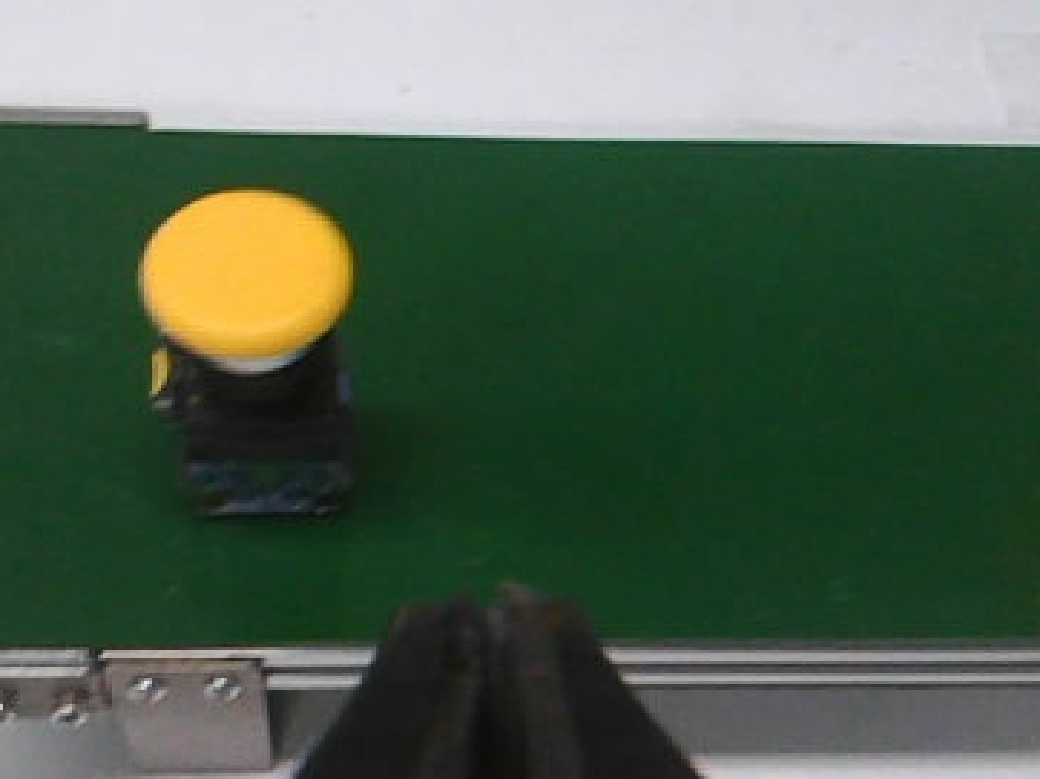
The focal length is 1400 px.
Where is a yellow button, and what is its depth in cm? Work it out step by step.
Position in the image: (245, 271)
Opposite edges: (139, 275), (351, 275)
Span in the image = 351 - 139 = 212 px
Actual span ~ 4.0 cm
Distance = focal length * actual span / span in the image = 1400 * 4.0 / 212 = 26.4 cm
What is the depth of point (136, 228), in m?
0.356
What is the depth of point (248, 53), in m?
0.486
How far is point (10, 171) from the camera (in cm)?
36.2
